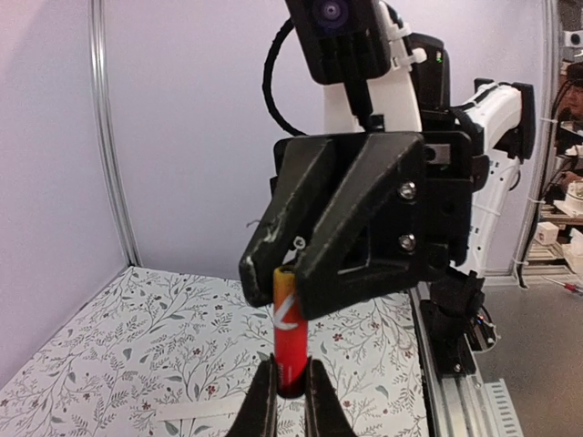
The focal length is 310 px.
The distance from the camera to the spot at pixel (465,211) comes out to 0.128 meters.
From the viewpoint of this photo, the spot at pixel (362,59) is 0.117 meters away.
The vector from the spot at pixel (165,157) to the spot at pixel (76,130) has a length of 0.231 meters.
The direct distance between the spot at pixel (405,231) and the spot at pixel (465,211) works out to 0.036 meters.
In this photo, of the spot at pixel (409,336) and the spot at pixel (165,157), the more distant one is the spot at pixel (165,157).
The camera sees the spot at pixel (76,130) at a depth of 0.591 meters.
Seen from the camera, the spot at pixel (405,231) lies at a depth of 0.120 meters.
